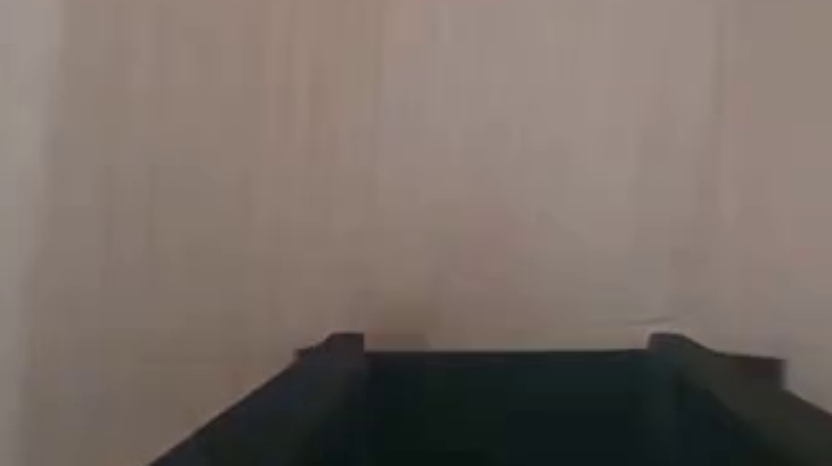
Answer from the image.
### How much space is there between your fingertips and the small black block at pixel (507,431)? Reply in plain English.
The small black block at pixel (507,431) sits 0.4cm from the gripper's fingertips.

